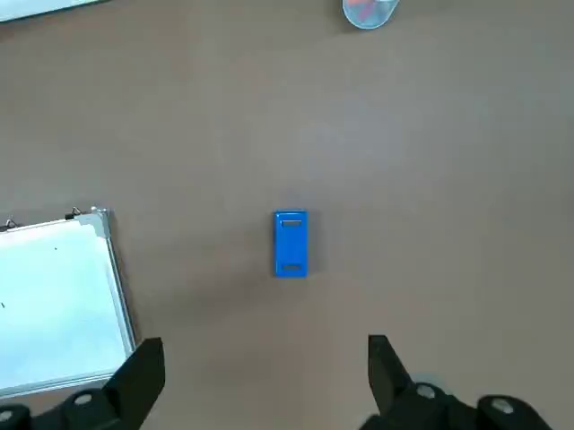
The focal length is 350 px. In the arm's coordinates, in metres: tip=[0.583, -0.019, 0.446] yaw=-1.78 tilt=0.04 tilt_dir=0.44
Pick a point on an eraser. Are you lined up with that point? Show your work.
Eraser: pixel (289, 243)
Going straight down, the gripper lands at: (290, 229)
Offset right in the image ≈ -0.002 m
Offset up in the image ≈ -0.022 m
Image right, in the arm's axes = (cos(yaw), sin(yaw)) = (cos(-1.78), sin(-1.78)) = (-0.208, -0.978)
Image up, in the arm's axes = (-sin(yaw), cos(yaw)) = (0.978, -0.208)
Move = offset right · image right + offset up · image up = -0.002 · (-0.208, -0.978) + (-0.022) · (0.978, -0.208) = (-0.021, 0.007) m
Target = tip + move = (0.583, -0.019) + (-0.021, 0.007) = (0.562, -0.012) m
Distance to move = √((-0.021)² + 0.007²) = 0.022 m
Lined up (within 0.02 m)? 0.022 ≥ 0.02, so no
